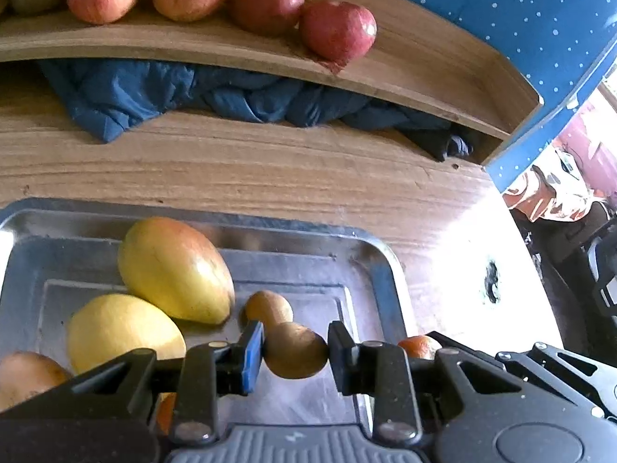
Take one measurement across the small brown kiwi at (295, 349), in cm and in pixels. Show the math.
Real size ≈ 2.4 cm
Edges: (295, 323), (295, 379)
Apparent size = 379 − 323 = 56 px
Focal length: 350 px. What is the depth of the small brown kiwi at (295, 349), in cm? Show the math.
Distance from the camera = focal length × real size ÷ apparent size = 350 × 2.4 ÷ 56 = 15.0 cm
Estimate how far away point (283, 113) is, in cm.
31.8
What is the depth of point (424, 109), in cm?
33.3
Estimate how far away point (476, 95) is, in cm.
40.1
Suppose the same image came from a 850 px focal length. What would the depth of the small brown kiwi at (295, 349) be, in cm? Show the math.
Distance from the camera = focal length × real size ÷ apparent size = 850 × 2.4 ÷ 56 = 36.4 cm
